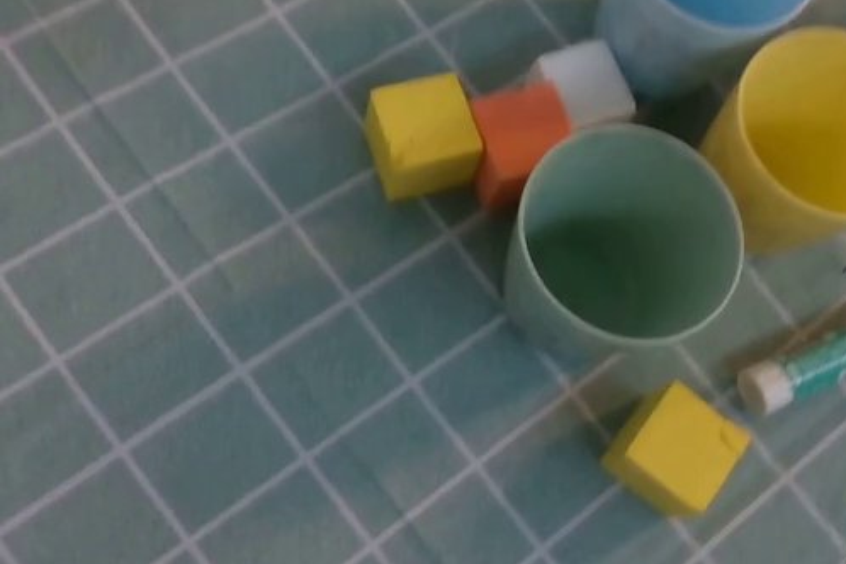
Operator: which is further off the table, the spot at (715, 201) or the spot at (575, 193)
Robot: the spot at (715, 201)
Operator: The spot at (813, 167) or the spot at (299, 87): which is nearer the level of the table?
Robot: the spot at (299, 87)
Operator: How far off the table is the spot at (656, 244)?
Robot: 3.8cm
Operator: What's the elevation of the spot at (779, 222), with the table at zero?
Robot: 5.2cm
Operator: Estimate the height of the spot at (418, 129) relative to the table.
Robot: 3.8cm
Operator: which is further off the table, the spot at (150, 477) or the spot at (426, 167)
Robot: the spot at (426, 167)
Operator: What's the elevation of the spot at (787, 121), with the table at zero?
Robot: 3.3cm
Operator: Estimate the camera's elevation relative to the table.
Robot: 38.6cm
